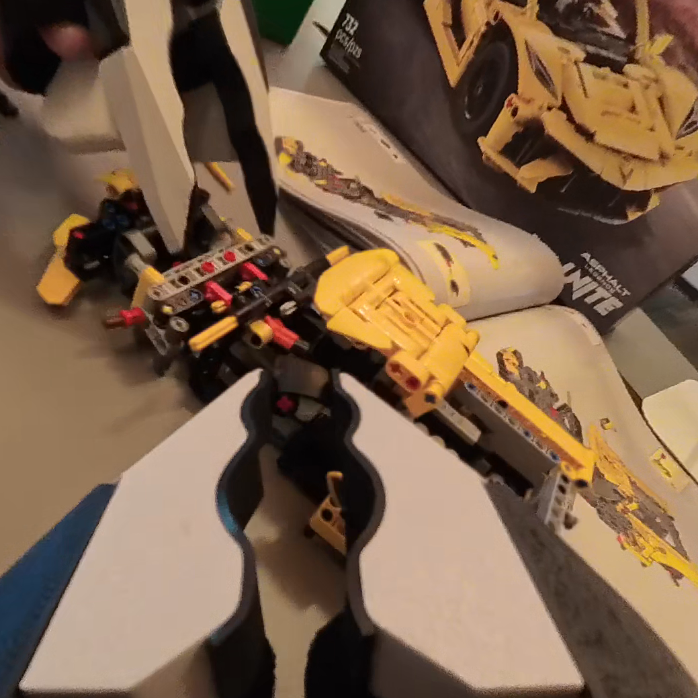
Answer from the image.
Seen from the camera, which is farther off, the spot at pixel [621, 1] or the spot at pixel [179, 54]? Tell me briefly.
The spot at pixel [621, 1], by depth.
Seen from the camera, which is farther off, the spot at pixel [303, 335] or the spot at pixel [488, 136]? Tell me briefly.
The spot at pixel [488, 136], by depth.
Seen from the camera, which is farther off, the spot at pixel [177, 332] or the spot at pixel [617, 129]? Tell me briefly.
The spot at pixel [617, 129], by depth.
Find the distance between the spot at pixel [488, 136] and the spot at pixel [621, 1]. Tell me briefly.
roughly 11.5 cm
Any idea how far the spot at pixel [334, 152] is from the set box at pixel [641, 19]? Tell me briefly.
22.6 cm
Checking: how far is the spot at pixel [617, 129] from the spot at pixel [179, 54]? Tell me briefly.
I get 33.3 cm.
